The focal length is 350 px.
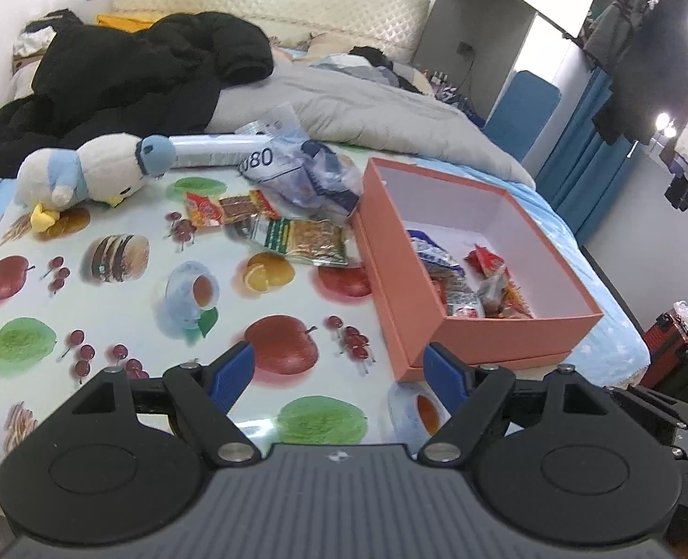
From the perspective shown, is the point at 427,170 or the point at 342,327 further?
the point at 427,170

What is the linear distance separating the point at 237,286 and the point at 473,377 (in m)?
0.377

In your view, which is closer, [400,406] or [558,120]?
[400,406]

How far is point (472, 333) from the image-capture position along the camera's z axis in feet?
1.122

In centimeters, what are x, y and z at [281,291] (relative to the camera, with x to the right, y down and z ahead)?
(-8.2, 1.6, 45.2)

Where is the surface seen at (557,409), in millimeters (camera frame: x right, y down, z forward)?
(52, 32, 70)

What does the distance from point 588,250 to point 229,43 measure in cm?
255.0

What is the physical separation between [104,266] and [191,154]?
27.3 centimetres

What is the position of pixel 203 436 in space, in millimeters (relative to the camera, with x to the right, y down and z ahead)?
(-30, 34, 65)

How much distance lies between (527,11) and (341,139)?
5.488ft

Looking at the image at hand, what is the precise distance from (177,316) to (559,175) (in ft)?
8.616

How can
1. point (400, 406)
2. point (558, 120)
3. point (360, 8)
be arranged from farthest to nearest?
point (558, 120) > point (360, 8) > point (400, 406)

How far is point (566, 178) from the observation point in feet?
6.852

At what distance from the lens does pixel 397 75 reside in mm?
1420

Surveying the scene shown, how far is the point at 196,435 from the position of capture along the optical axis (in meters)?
0.066

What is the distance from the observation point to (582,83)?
1.721m

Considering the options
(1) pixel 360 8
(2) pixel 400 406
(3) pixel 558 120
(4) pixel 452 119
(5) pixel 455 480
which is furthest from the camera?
(3) pixel 558 120

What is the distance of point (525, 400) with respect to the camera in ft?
0.277

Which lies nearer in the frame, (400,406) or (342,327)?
(400,406)

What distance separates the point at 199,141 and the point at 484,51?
6.691 feet

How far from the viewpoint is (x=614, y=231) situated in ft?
6.180

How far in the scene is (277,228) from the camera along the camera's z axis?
53.2 cm

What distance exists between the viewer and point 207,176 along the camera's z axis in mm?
583
